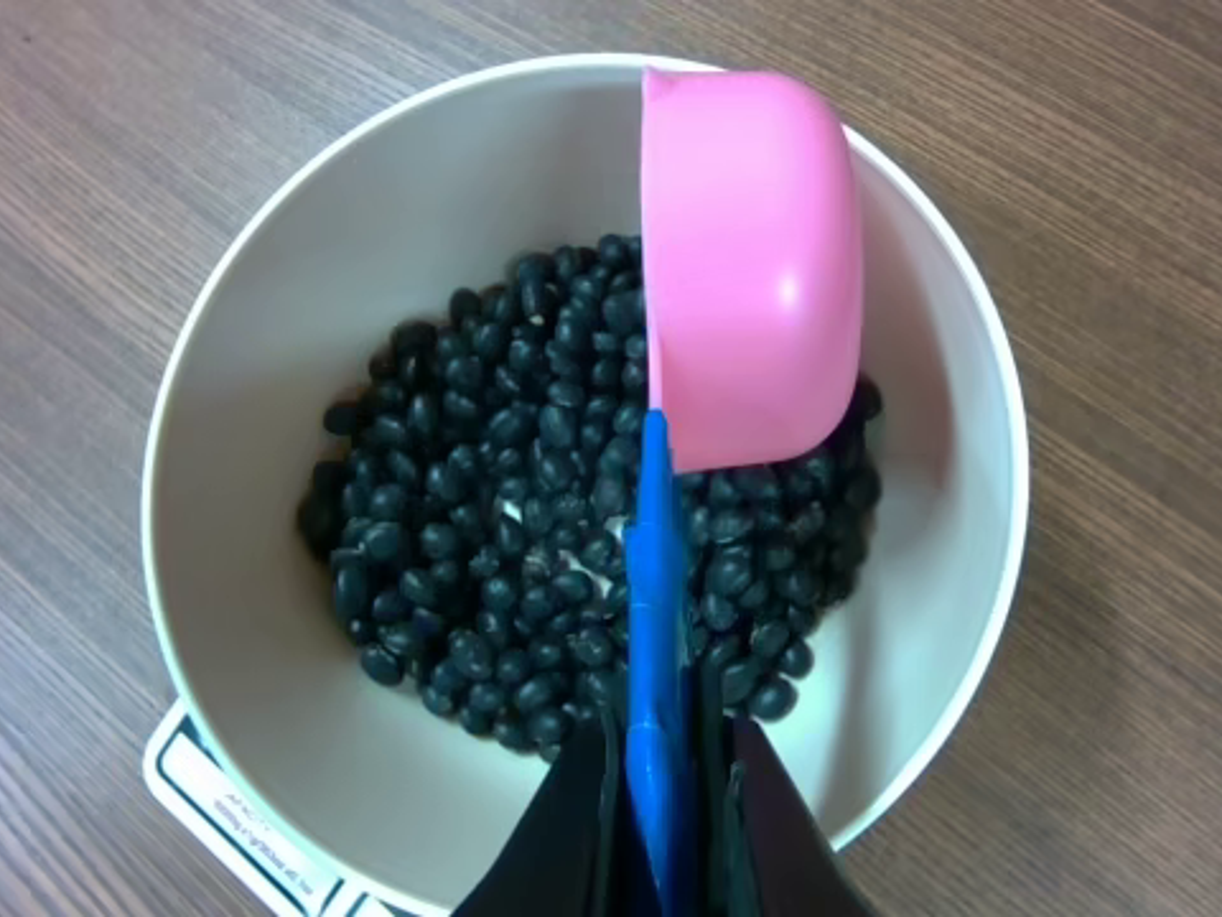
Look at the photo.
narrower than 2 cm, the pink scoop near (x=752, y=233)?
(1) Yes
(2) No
2
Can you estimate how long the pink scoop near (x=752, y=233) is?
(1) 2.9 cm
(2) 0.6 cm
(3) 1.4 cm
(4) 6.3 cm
4
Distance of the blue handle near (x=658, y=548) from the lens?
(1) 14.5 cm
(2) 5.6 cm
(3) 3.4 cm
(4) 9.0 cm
4
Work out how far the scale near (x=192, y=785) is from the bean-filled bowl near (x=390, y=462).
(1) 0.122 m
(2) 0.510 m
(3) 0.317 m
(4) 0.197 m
1
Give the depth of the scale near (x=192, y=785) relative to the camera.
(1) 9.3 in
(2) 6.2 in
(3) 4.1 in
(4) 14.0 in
1
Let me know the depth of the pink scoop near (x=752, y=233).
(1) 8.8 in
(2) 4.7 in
2
